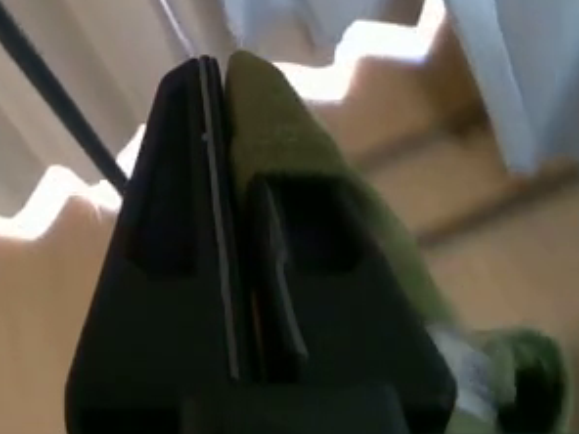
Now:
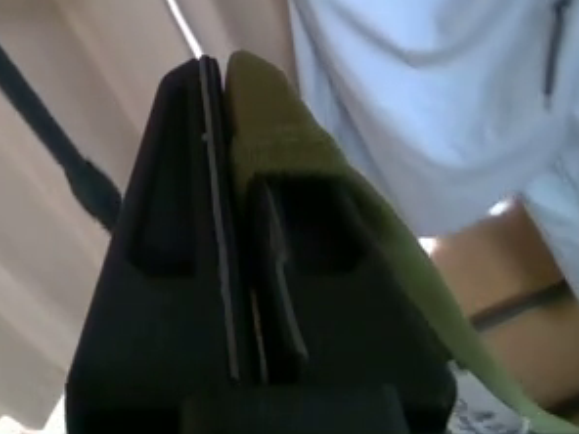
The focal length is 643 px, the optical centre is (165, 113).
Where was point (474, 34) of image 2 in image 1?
out of view
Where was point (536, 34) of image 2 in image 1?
out of view
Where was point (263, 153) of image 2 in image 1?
on the gripper
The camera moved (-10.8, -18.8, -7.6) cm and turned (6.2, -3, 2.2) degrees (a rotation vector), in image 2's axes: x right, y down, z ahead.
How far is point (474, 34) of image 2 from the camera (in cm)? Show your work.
Same point in image 1: out of view, so can't triangulate
Estimated depth ≈ 55.6 cm
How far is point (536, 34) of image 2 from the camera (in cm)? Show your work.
Same point in image 1: out of view, so can't triangulate
Estimated depth ≈ 50.1 cm
